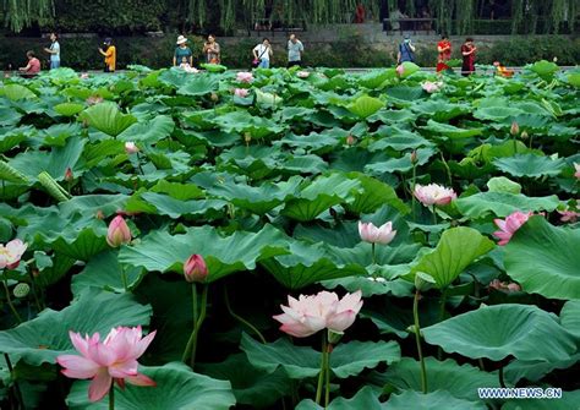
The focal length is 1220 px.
> Please tell me the depth of the green lotus leaf at pixel [207, 247] as seen from the camera. Report lengths in centimeters. Roughly is fine.
336 centimeters.
> Find the distance between the pink lotus flower at pixel [107, 360] and the camera. Report lengths in centimeters. Roughly is fine.
300 centimeters.
> Distance of the lotus leaf stem at pixel [419, 343] from the lens (centimeters)? Roughly is fine.
317 centimeters.
> depth from camera for the spot at pixel [277, 351]
Report lengths in centimeters. Roughly is fine.
321 centimeters.
